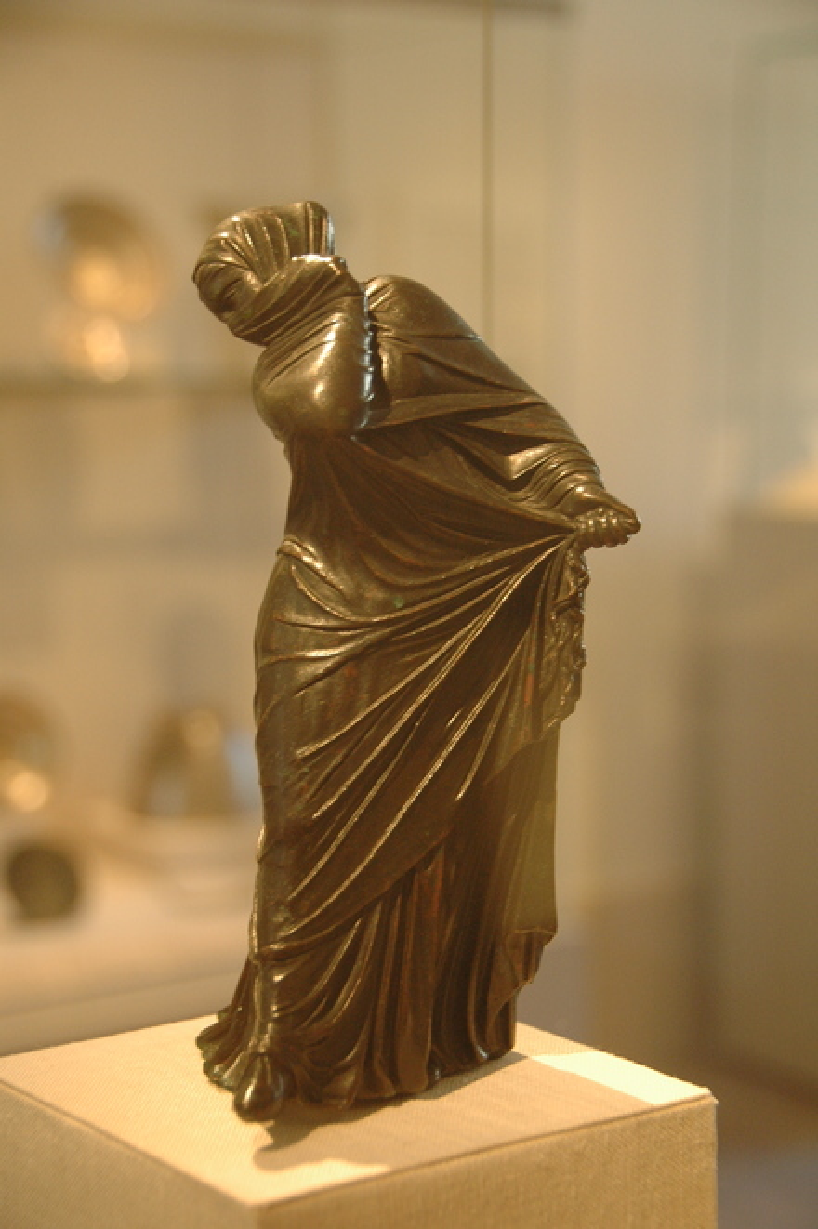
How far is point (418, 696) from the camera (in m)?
0.578
